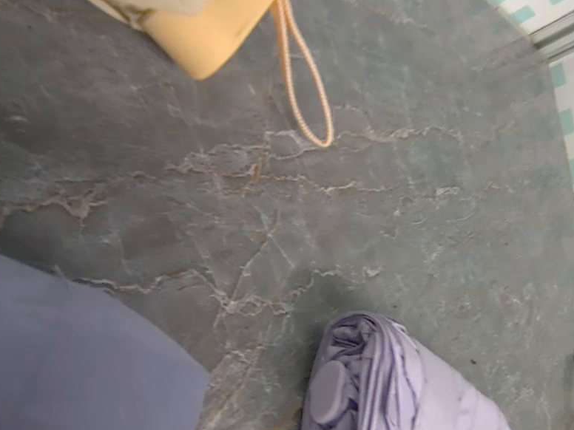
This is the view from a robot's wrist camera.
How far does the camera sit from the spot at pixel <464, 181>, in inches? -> ~13.4 inches.
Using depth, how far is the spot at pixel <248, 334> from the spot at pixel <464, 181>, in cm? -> ~21.8 centimeters.
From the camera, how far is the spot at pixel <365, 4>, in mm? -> ~302 millimeters.
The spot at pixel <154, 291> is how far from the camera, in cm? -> ~16.5 centimeters.
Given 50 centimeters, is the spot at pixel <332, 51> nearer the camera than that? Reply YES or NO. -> YES.
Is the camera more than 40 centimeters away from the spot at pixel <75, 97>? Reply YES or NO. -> NO.
